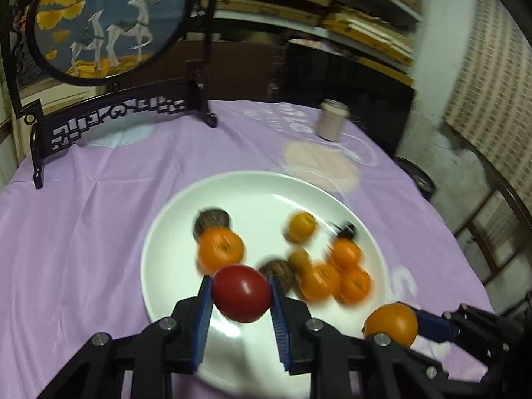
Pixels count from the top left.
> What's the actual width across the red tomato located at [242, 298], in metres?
0.029 m
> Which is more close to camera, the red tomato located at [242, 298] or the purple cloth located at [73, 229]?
The red tomato
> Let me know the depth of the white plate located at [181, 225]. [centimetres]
23.9 cm
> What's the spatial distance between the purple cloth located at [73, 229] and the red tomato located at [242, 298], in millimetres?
248 mm
